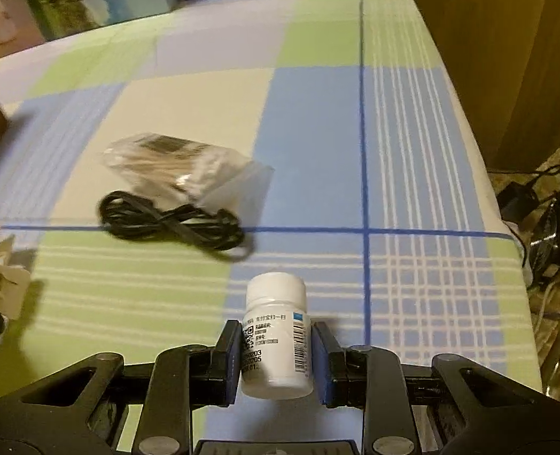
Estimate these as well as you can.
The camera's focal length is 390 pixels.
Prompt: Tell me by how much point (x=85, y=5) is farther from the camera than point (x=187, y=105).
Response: My estimate is 11.0 centimetres.

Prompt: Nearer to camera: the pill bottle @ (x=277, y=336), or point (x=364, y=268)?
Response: The pill bottle @ (x=277, y=336) is closest.

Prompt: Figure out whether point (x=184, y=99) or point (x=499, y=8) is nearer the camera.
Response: It looks like point (x=184, y=99) is nearer.

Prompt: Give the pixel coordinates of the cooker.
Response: I can't spot any cooker.

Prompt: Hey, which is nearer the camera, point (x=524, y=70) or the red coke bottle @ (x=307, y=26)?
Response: There isn't a red coke bottle in this view.

